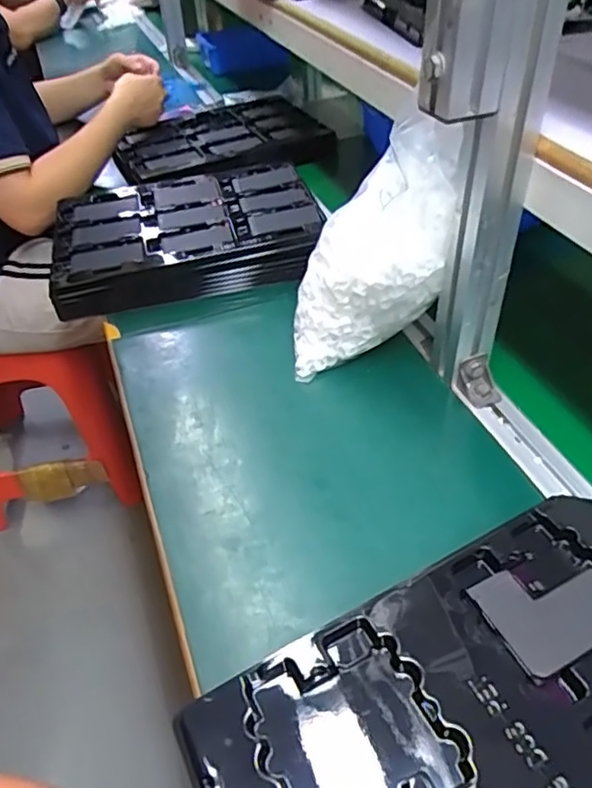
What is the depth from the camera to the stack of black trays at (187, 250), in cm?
76.1
